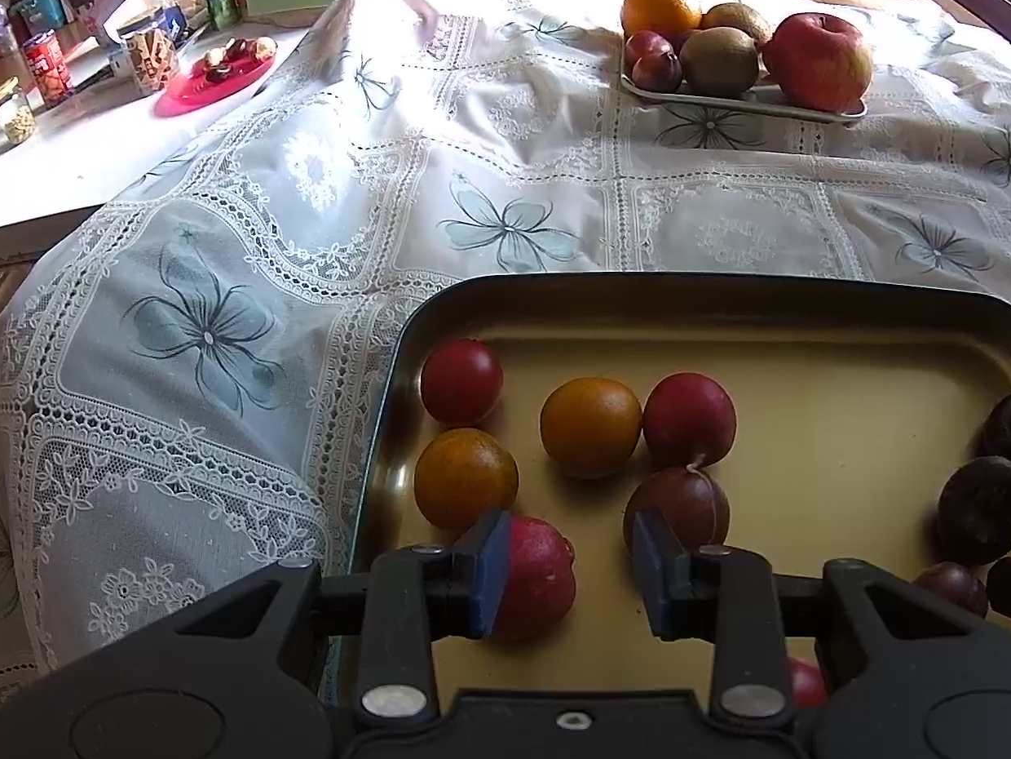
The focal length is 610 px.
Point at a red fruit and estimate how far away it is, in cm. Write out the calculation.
Position in the image: (463, 372)
Edges: (420, 382), (502, 382)
Size in pixels = 502 − 420 = 82 px
Physical size ≈ 3.3 cm
Depth = focal length × physical size / size in pixels = 610 × 3.3 / 82 = 24.5 cm
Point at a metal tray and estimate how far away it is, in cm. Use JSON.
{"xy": [862, 390], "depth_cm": 26.1}
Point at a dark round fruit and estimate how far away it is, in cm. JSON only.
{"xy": [984, 497], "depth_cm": 20.4}
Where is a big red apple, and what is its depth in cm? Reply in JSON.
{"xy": [816, 55], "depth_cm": 35.5}
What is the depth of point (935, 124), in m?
0.387
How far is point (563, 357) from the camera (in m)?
0.267
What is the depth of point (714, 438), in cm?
22.3
